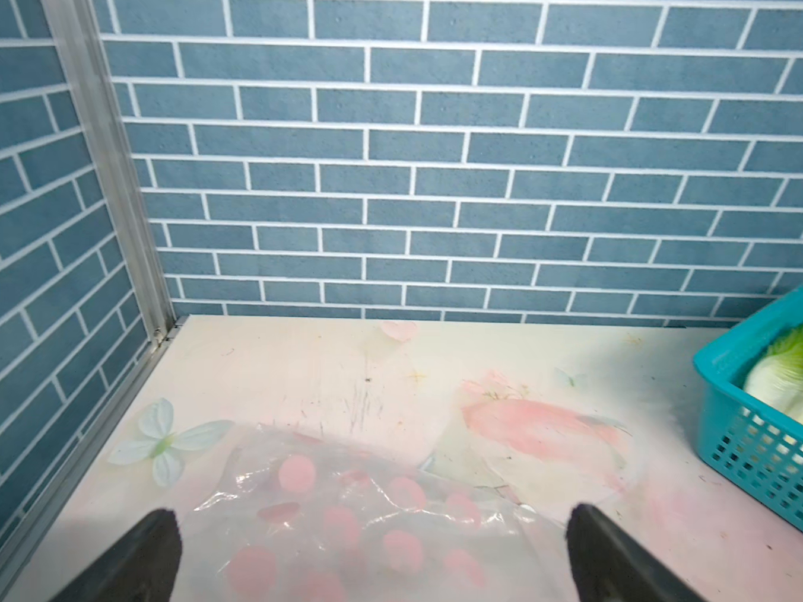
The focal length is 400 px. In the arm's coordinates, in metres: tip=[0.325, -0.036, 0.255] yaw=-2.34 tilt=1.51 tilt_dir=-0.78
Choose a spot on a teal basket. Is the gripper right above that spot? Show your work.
Teal basket: at (765, 461)
Where the gripper would land: below the picture
Gap right in the picture ≈ 0.349 m
Gap up in the picture ≈ 0.165 m
Picture right, in the arm's axes = (cos(yaw), sin(yaw)) = (cos(-2.34), sin(-2.34)) = (-0.696, -0.718)
Picture up, in the arm's axes = (-sin(yaw), cos(yaw)) = (0.718, -0.696)
Move = gap right × picture right + gap up × picture up = 0.349 × (-0.696, -0.718) + 0.165 × (0.718, -0.696) = (-0.124, -0.365) m
Goal = tip + move = (0.325, -0.036) + (-0.124, -0.365) = (0.201, -0.401) m
Distance to move = √((-0.124)² + (-0.365)²) = 0.385 m
Lined up (within 0.02 m)? 0.385 ≥ 0.02, so no
